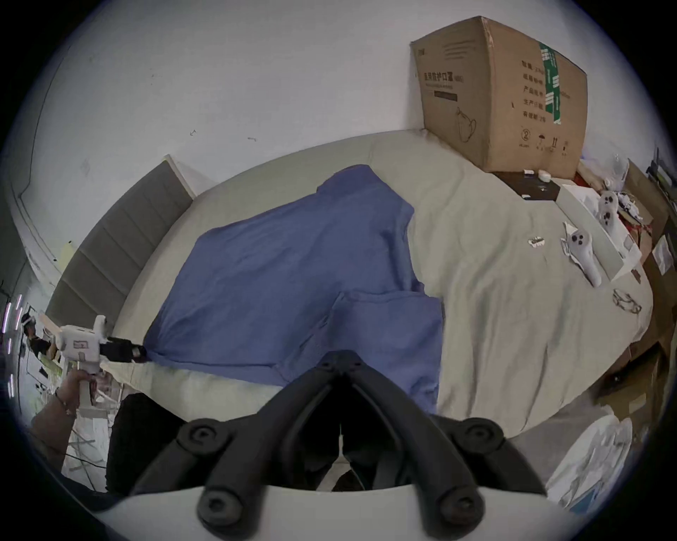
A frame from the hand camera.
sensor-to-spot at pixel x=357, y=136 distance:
88.1 cm
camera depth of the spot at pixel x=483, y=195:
38.0 cm
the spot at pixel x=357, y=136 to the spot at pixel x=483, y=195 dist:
75.9 cm
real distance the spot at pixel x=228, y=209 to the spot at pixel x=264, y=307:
55.4 cm
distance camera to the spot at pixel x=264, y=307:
33.1 cm
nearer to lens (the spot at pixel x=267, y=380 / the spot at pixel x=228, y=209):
the spot at pixel x=267, y=380
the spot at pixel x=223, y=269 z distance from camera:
43.6 cm
